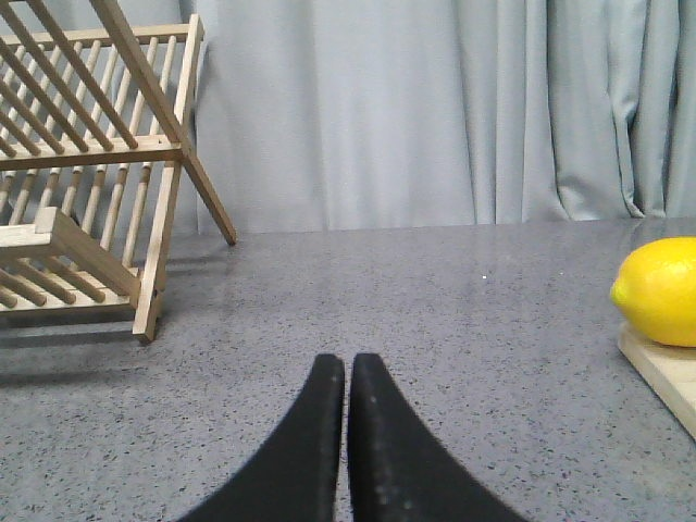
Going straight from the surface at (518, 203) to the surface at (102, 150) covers 49 cm.
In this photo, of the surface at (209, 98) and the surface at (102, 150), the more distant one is the surface at (209, 98).
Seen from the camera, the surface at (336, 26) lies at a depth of 69 cm.
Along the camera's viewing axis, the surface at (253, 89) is 67 cm out.
